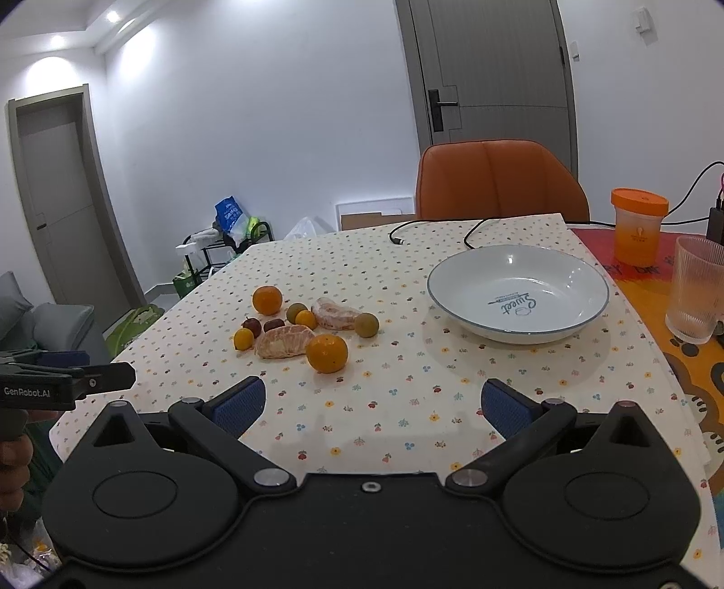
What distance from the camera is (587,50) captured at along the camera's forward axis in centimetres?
98.8

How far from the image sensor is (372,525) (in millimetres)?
45

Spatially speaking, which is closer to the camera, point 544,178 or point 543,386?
point 543,386

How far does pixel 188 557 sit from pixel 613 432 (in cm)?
9.2

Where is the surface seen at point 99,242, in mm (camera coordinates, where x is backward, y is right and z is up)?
(-2099, -2256, 476)

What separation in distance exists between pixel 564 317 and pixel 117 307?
3093mm

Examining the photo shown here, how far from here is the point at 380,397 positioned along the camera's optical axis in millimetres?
281

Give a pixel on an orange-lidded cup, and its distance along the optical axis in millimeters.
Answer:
[638,226], 377 millimeters

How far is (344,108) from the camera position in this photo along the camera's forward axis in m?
1.662

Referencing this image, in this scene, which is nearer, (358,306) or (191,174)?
(358,306)

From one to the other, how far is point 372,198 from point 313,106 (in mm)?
649

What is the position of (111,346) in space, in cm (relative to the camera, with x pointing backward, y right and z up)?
(-193.3, -191.5, -34.4)

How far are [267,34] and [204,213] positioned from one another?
4.276 ft

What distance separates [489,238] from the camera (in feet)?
1.854

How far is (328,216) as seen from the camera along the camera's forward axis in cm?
199.5

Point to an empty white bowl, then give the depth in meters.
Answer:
(517, 292), 0.386 meters

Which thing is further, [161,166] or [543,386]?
[161,166]

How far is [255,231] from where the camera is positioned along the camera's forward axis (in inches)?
77.15

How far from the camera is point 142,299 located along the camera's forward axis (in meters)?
2.449

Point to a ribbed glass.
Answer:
(696, 290)
